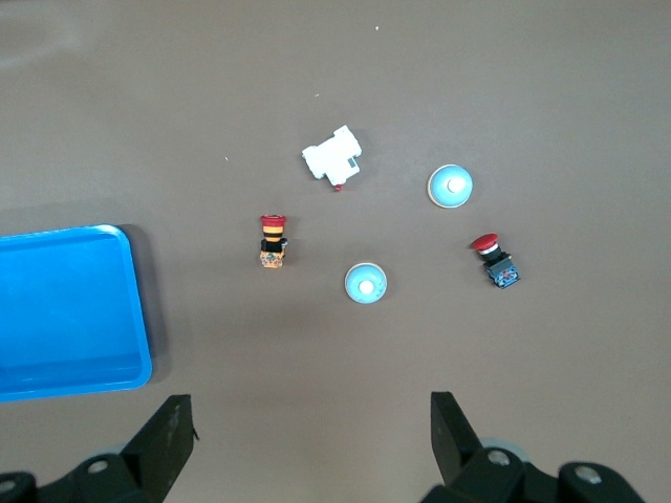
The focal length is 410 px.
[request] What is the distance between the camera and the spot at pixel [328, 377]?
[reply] 654 millimeters.
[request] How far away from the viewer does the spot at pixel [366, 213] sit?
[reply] 619 millimeters.
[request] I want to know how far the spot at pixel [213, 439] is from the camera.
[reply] 677 millimeters.
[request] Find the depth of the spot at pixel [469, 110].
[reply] 593 millimeters.
